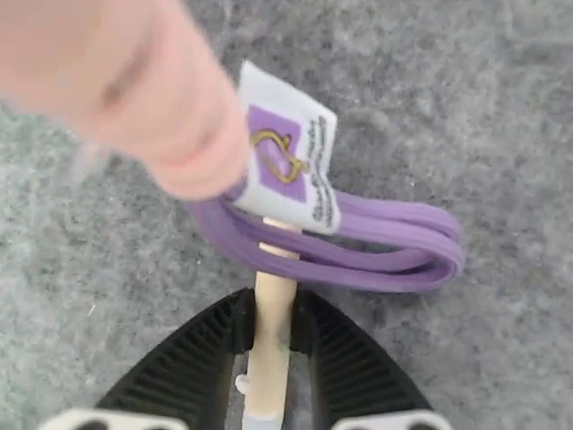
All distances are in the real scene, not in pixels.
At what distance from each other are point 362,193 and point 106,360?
0.102m

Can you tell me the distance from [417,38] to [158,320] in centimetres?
11.8

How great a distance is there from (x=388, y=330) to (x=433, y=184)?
4.7 cm

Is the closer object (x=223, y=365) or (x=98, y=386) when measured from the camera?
(x=223, y=365)

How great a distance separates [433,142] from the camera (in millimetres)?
119

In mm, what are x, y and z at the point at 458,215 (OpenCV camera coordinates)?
(49, 0, 121)

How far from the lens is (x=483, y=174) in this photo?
119mm

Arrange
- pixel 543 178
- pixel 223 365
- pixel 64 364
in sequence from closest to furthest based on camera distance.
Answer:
pixel 223 365 < pixel 543 178 < pixel 64 364

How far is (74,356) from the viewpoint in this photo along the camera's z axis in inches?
5.42

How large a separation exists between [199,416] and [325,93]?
90 mm

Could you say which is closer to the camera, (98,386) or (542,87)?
(542,87)

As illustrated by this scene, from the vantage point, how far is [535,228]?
11.9cm

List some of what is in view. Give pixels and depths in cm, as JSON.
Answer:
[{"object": "cream stick", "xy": [269, 359], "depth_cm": 12.3}]

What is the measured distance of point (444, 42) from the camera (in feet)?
0.380

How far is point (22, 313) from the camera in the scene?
5.41 inches

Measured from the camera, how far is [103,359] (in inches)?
5.39

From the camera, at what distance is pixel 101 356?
0.137 m

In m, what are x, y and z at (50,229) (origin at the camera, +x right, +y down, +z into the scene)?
(-0.080, 0.005, 0.133)
